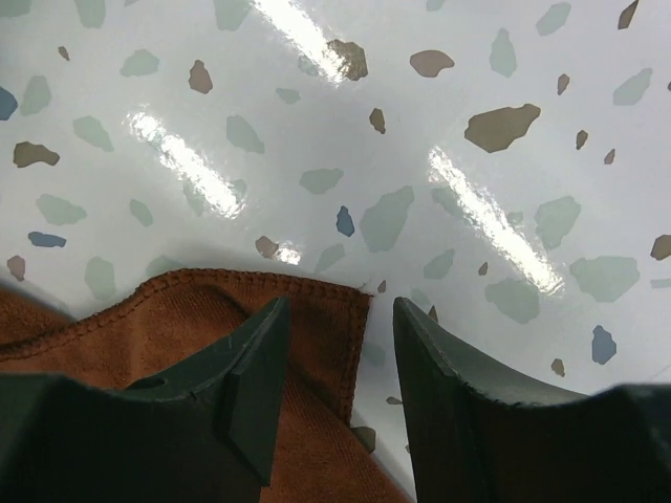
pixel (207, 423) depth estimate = 63 mm.
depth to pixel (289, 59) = 142 mm.
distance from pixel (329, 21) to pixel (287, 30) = 15 mm.
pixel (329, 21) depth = 138 mm.
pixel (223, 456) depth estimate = 71 mm.
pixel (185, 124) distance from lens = 151 mm.
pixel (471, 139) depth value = 143 mm.
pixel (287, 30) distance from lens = 140 mm.
